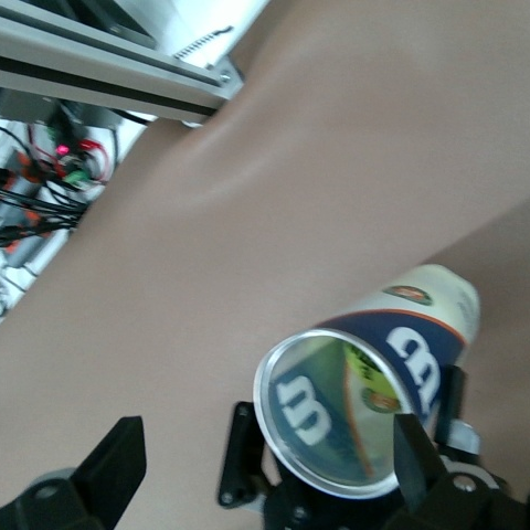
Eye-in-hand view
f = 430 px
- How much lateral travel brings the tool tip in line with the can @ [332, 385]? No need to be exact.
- Should be 1 in to the right.
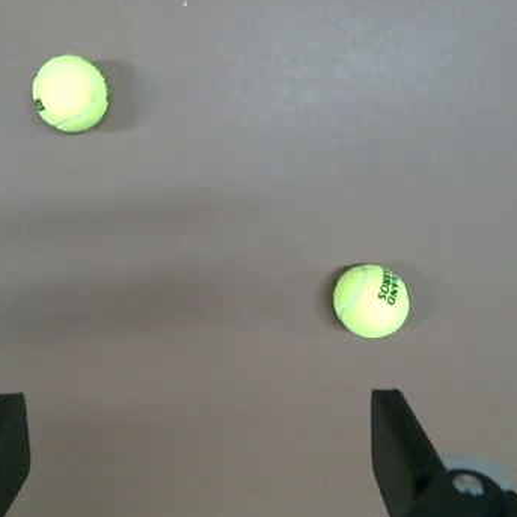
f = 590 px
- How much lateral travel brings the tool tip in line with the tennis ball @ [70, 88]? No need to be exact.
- Should be 5 in to the left.
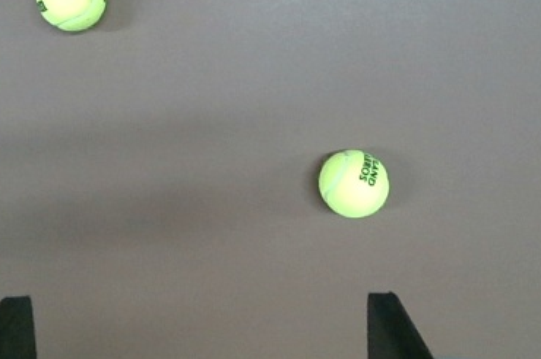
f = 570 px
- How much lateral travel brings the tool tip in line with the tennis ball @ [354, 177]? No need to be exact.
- Should be 5 in to the right.
